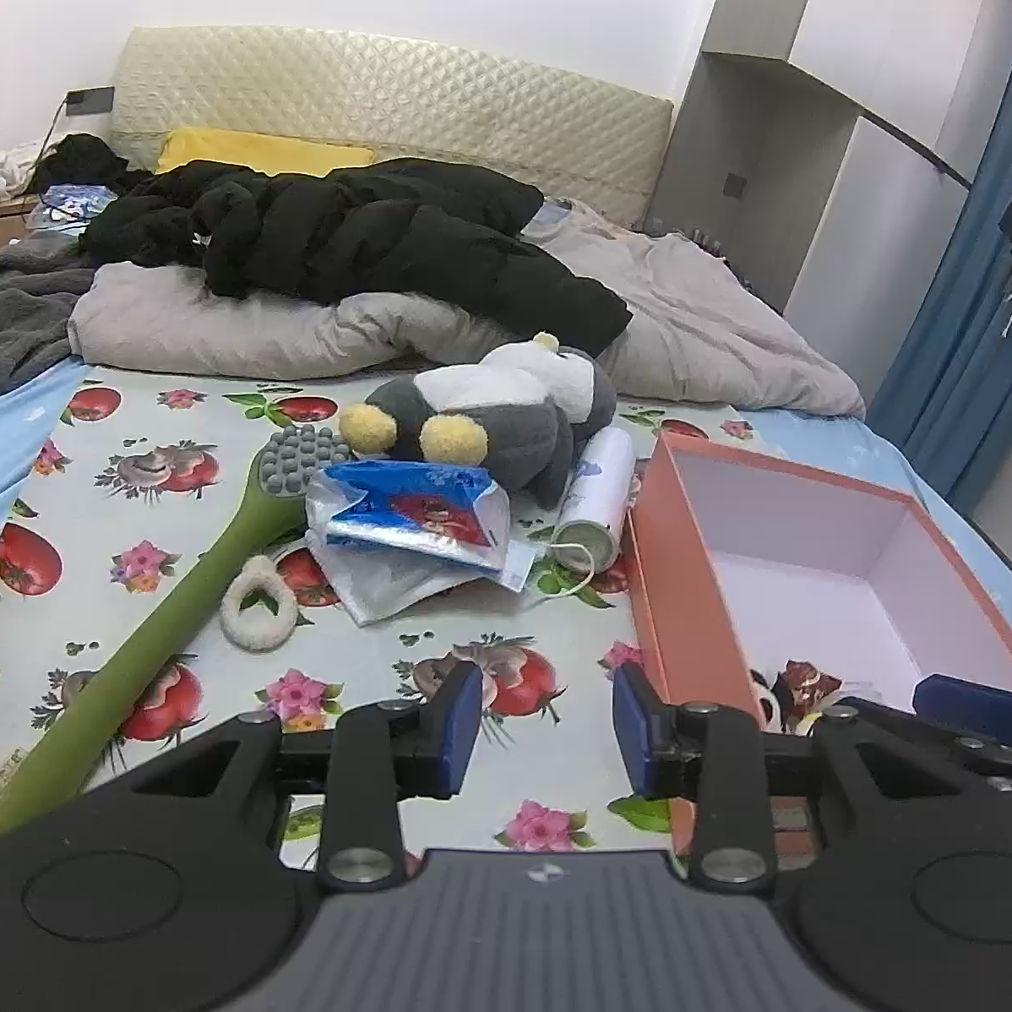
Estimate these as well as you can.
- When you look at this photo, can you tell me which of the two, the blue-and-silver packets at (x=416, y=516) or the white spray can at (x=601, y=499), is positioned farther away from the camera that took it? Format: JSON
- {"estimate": "white spray can"}
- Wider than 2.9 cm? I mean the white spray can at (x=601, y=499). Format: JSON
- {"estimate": true}
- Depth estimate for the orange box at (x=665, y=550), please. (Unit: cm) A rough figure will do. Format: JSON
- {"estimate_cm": 49}
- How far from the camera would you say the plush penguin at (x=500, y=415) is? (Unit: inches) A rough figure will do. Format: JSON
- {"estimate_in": 21}
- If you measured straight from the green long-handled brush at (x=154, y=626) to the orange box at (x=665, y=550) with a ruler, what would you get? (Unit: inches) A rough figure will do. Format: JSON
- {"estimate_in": 15}
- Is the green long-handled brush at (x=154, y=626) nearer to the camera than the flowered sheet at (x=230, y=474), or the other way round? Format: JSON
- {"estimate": "green long-handled brush"}
